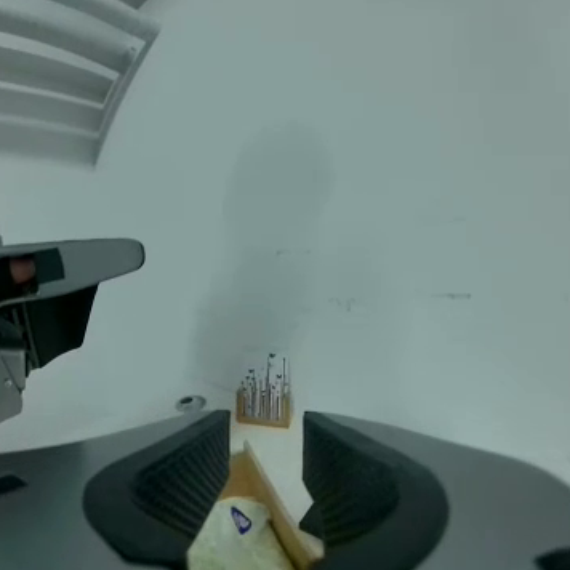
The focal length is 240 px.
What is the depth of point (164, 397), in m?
0.492
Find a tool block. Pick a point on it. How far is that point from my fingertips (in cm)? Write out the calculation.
Where the fingertips would meet: pixel (248, 408), depth ≈ 10.7 cm
Tool block: pixel (264, 393), depth ≈ 41.7 cm
Ahead = object depth − fingertip depth = 41.7 − 10.7 = 31.0 cm
Right of the fingertips ≈ 0.9 cm
Down from the fingertips ≈ 12.4 cm
Total distance = √(ahead² + right² + down²) = √(31.0² + 0.9² + 12.4²) = 33.4 cm
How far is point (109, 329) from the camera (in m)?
0.869
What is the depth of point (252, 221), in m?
0.450
